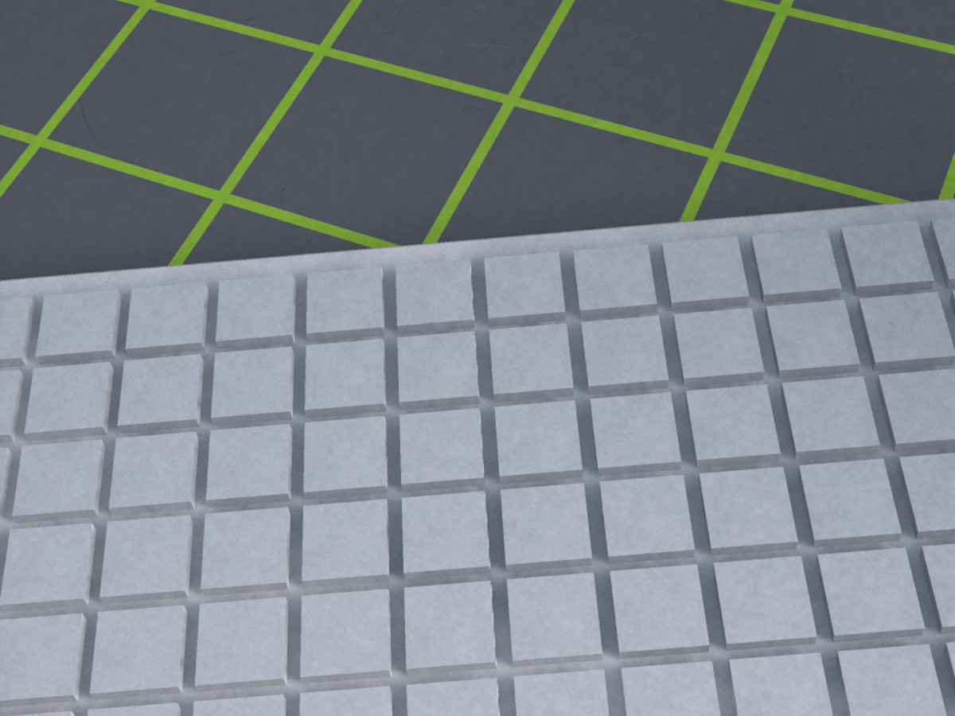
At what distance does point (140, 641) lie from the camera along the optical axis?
27.0 cm

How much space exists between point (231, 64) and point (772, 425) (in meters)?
0.176

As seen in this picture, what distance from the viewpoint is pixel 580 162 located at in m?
0.352

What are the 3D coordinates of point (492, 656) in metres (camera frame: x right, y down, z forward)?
(0.003, 0.053, 0.264)

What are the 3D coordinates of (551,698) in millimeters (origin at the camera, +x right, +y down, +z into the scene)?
(13, 60, 258)

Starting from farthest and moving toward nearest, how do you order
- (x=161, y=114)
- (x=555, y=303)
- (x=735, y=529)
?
(x=161, y=114), (x=555, y=303), (x=735, y=529)

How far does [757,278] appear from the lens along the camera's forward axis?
1.022 feet

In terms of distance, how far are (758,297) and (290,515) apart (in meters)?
0.106

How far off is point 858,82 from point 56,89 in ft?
0.661

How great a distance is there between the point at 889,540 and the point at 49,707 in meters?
0.156

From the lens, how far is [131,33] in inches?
15.33

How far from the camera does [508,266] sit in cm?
31.4

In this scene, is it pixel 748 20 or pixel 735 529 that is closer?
pixel 735 529

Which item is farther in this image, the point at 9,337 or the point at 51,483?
the point at 9,337

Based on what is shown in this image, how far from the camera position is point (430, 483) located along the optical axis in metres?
0.286

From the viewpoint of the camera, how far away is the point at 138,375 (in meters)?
0.305

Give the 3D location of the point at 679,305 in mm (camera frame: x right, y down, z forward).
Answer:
(42, -11, 307)

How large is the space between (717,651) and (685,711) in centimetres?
1.4

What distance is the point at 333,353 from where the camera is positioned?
0.998 ft

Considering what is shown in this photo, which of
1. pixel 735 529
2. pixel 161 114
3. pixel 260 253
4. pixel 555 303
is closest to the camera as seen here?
pixel 735 529

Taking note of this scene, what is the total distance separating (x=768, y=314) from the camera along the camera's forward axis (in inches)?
11.90

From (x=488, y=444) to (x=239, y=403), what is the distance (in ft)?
0.168
